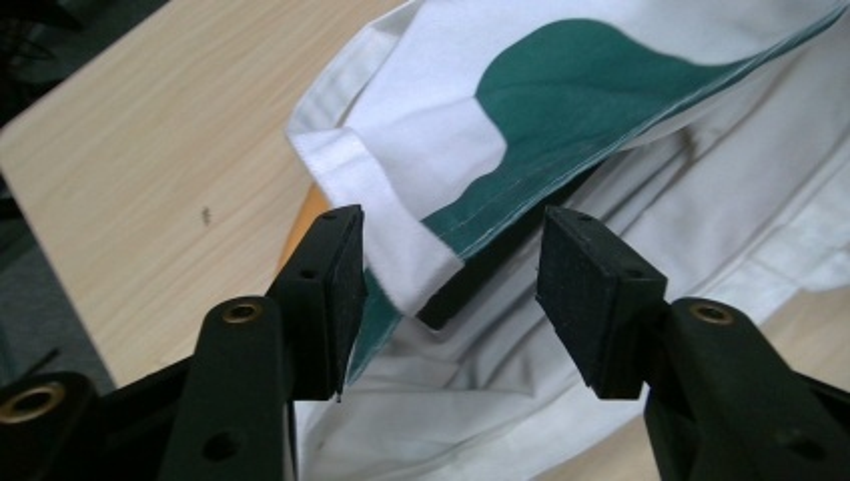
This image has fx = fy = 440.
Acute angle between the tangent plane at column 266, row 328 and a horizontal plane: 45°
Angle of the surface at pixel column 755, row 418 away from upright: 43°
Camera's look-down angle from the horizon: 68°
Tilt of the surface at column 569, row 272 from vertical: 13°
